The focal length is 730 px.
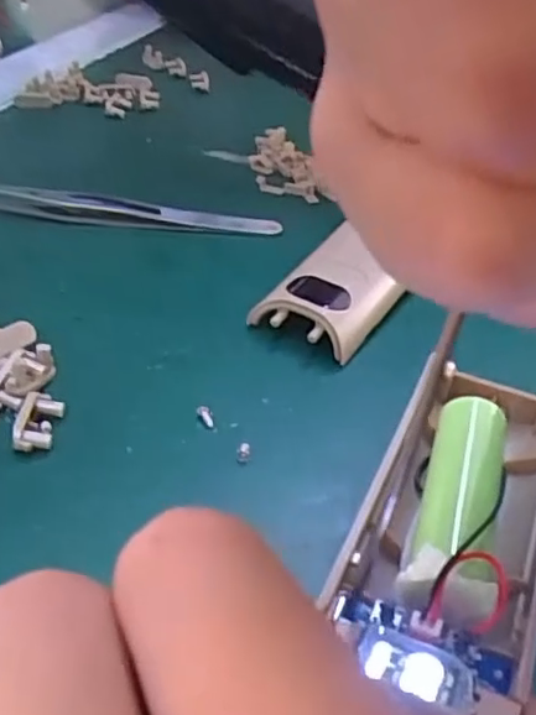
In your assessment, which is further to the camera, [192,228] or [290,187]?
[290,187]

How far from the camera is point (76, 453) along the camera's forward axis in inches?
7.27

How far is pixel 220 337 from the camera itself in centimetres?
23.1

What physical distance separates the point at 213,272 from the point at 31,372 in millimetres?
83

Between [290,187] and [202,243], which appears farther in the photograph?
[290,187]

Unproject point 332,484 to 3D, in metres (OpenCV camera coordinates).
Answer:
(0.016, 0.032, 0.185)

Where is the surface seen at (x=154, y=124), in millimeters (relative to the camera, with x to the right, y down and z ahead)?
(-56, -113, 363)

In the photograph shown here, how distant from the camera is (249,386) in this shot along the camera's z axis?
0.699ft

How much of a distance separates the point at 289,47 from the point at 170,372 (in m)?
0.143

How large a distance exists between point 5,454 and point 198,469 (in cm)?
4.8

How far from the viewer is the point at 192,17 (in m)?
0.282

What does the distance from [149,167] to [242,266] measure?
0.099 m

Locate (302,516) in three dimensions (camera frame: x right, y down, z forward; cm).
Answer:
(0.8, 3.9, 17.7)

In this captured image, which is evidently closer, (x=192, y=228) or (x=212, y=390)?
(x=212, y=390)

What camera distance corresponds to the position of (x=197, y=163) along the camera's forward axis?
0.338 m

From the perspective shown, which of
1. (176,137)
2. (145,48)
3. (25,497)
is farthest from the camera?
(145,48)

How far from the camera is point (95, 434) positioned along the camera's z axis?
0.627 feet

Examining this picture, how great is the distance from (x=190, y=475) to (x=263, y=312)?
0.065 meters

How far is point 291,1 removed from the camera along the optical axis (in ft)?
0.913

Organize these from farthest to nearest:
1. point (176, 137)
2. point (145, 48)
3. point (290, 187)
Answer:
point (145, 48) → point (176, 137) → point (290, 187)

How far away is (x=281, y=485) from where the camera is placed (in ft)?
0.605

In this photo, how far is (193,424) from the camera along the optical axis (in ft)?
0.650
